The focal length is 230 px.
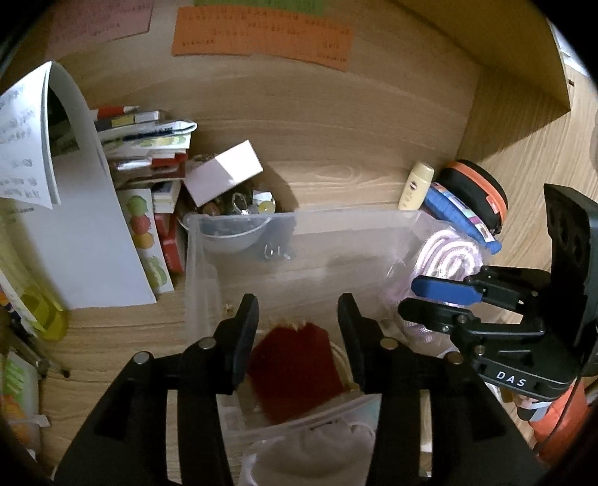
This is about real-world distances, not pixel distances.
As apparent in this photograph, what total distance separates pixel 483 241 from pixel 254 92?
0.382 m

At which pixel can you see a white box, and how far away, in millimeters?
[224, 172], 196 millimeters

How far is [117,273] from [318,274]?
20.5cm

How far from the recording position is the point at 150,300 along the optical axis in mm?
184

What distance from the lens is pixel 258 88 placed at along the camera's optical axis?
214mm

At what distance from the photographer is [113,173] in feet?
0.372

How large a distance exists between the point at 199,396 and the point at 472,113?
1.859 feet

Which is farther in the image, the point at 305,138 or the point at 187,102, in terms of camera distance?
the point at 305,138

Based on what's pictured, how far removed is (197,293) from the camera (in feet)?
0.415

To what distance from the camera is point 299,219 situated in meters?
0.209

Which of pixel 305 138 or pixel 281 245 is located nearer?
pixel 281 245

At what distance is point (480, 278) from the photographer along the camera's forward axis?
14.1 cm

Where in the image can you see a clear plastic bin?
(299,217)

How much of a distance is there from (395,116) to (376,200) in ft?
0.514

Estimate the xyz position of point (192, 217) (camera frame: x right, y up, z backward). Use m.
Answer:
(-0.086, 0.019, -0.171)

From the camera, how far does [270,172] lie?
0.292 m

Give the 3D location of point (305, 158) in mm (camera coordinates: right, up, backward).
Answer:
(9, 112, -298)

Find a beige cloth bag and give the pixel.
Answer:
(310, 449)

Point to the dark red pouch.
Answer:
(295,369)

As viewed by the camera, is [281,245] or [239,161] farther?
[281,245]

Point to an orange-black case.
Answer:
[475,186]

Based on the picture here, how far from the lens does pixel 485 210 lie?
0.297 m

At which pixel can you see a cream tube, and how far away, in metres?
[417,184], 0.349 metres
